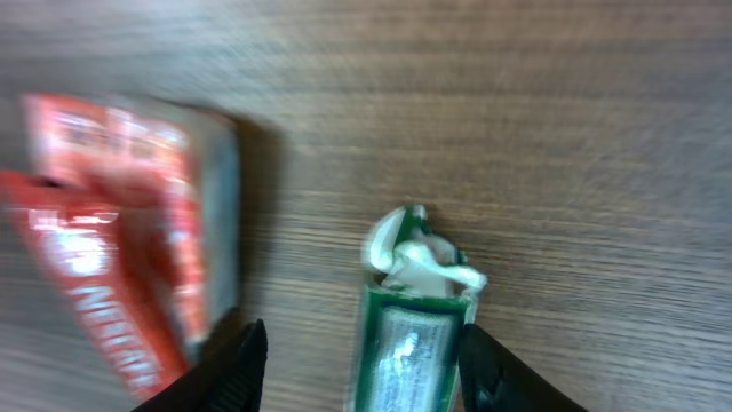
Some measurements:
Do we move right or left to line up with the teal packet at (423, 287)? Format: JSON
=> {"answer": "right"}
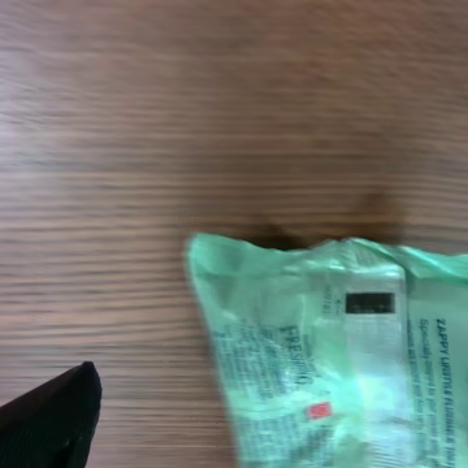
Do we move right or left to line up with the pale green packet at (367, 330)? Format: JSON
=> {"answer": "right"}
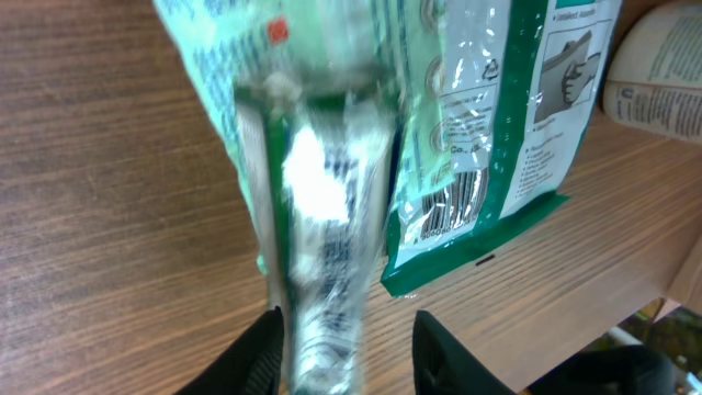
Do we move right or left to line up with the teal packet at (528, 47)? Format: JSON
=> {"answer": "right"}
